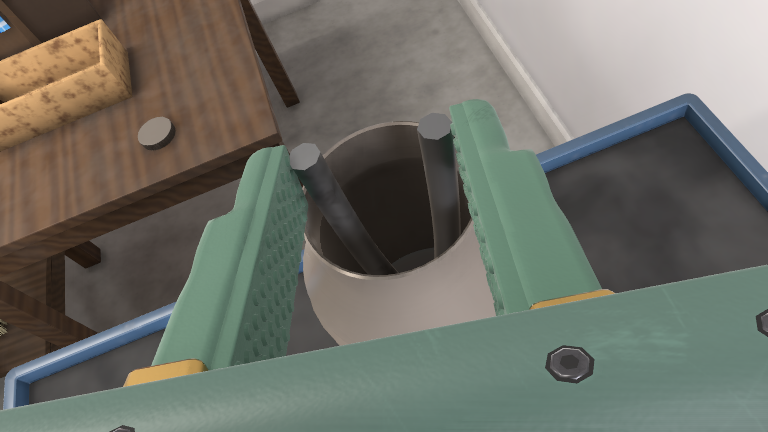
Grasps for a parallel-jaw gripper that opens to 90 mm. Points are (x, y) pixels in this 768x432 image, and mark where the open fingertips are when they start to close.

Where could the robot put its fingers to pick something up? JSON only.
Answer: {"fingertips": [[138, 150], [178, 120]]}

